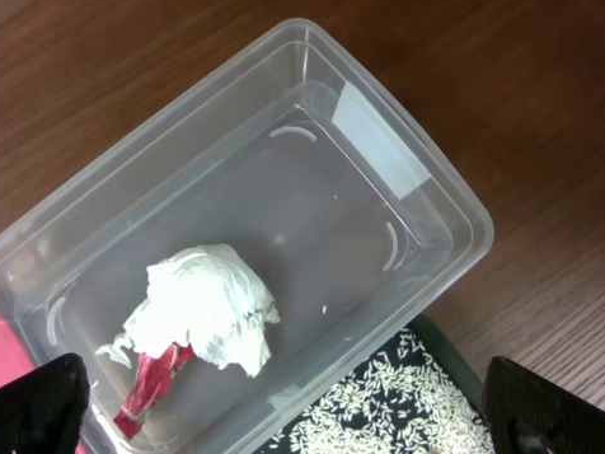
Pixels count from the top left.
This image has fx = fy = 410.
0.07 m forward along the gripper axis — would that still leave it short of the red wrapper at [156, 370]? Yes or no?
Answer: yes
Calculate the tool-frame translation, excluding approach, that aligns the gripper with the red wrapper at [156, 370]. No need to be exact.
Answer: left: 0.09 m, down: 0.15 m
